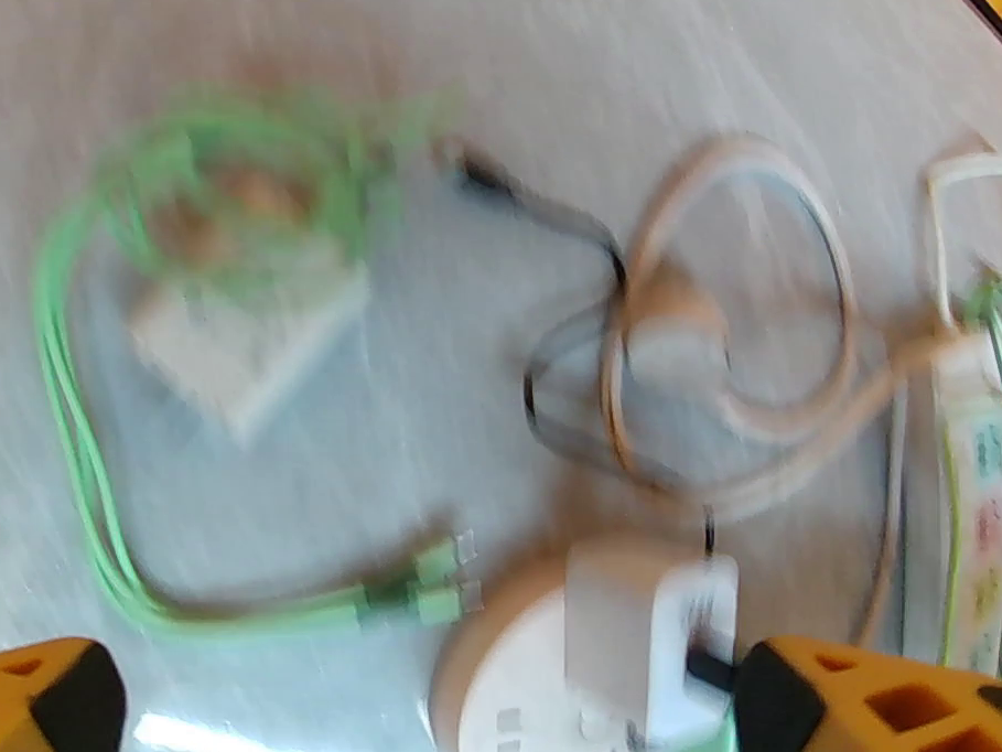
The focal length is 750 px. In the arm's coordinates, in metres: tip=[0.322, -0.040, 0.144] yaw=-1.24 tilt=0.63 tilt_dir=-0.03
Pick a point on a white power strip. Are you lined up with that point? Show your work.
White power strip: pixel (979, 514)
Where the gripper would land if it went straight down: (261, 503)
Offset right in the picture ≈ 0.344 m
Offset up in the picture ≈ -0.041 m
Picture right, in the arm's axes = (cos(yaw), sin(yaw)) = (cos(-1.24), sin(-1.24)) = (0.325, -0.946)
Picture up, in the arm's axes = (-sin(yaw), cos(yaw)) = (0.946, 0.325)
Move = offset right × picture right + offset up × picture up = 0.344 × (0.325, -0.946) + (-0.041) × (0.946, 0.325) = (0.073, -0.339) m
Goal = tip + move = (0.322, -0.040) + (0.073, -0.339) = (0.395, -0.379) m
Distance to move = √(0.073² + (-0.339)²) = 0.347 m
Lined up (within 0.02 m)? 0.347 ≥ 0.02, so no
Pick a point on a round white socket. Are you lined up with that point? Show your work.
Round white socket: pixel (525, 711)
Where the gripper would land if it went straight down: (261, 503)
Offset right in the picture ≈ 0.081 m
Offset up in the picture ≈ -0.073 m
Picture right, in the arm's axes = (cos(yaw), sin(yaw)) = (cos(-1.24), sin(-1.24)) = (0.325, -0.946)
Picture up, in the arm's axes = (-sin(yaw), cos(yaw)) = (0.946, 0.325)
Move = offset right × picture right + offset up × picture up = 0.081 × (0.325, -0.946) + (-0.073) × (0.946, 0.325) = (-0.043, -0.100) m
Goal = tip + move = (0.322, -0.040) + (-0.043, -0.100) = (0.279, -0.140) m
Distance to move = √((-0.043)² + (-0.100)²) = 0.109 m
Lined up (within 0.02 m)? 0.109 ≥ 0.02, so no
